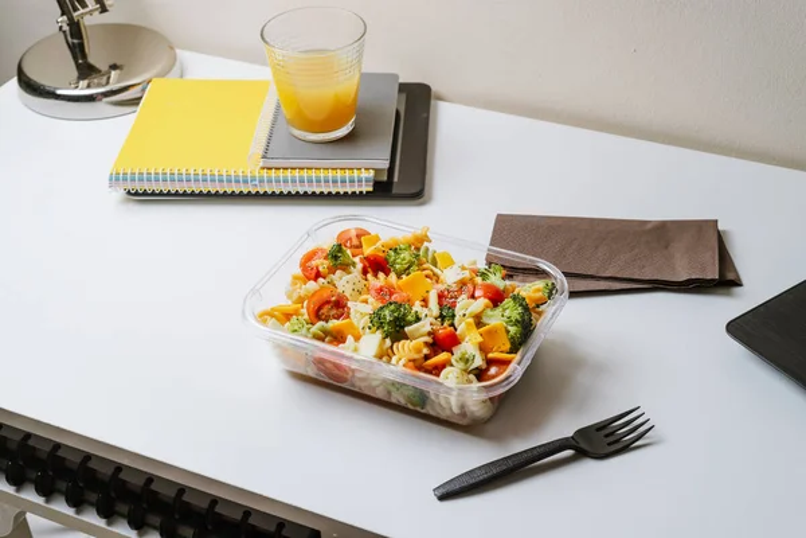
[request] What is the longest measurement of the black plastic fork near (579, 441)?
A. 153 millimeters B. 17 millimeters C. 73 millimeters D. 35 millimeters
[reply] A
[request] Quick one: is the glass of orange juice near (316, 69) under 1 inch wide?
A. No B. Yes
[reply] A
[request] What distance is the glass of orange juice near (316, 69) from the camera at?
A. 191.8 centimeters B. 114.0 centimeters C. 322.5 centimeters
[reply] B
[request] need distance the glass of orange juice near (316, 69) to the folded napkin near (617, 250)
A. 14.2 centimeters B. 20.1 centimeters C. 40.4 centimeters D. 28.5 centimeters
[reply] D
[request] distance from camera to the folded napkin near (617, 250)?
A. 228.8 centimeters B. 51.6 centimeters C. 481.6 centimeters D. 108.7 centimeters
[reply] D
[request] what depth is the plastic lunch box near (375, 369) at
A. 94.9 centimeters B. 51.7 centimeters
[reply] A
